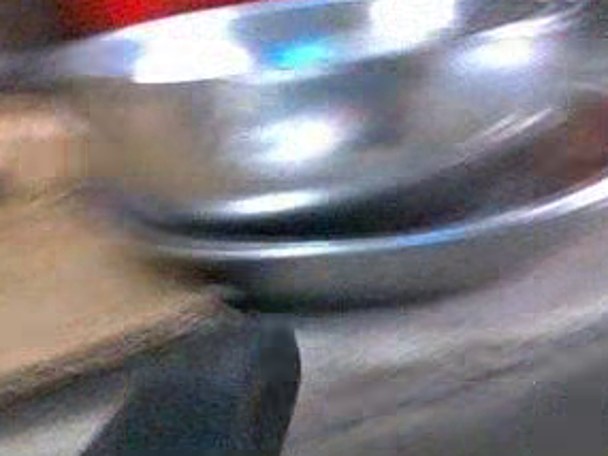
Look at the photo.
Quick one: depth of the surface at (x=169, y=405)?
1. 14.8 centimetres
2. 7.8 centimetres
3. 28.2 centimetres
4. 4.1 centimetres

2. 7.8 centimetres

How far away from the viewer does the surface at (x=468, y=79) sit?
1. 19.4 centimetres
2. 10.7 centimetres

1. 19.4 centimetres

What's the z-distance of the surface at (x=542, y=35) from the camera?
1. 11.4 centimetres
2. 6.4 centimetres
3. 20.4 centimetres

3. 20.4 centimetres

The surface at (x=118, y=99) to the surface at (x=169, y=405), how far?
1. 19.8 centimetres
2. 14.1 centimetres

2. 14.1 centimetres

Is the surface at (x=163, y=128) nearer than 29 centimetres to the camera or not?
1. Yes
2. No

1. Yes

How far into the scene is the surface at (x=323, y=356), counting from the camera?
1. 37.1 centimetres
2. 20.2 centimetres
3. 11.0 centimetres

2. 20.2 centimetres

